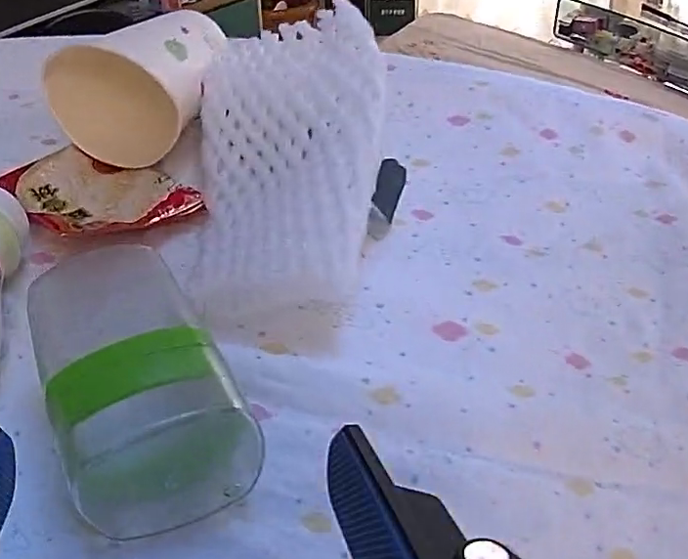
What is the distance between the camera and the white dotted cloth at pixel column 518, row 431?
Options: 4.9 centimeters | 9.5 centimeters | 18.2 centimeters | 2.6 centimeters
18.2 centimeters
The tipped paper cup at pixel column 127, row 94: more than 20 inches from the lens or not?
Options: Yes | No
No
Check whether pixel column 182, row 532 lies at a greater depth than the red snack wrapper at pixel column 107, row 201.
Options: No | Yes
No
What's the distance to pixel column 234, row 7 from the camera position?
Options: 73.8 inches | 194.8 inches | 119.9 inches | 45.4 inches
73.8 inches
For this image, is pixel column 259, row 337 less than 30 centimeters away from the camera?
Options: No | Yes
Yes
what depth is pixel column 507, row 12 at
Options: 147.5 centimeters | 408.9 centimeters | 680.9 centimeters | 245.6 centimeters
245.6 centimeters
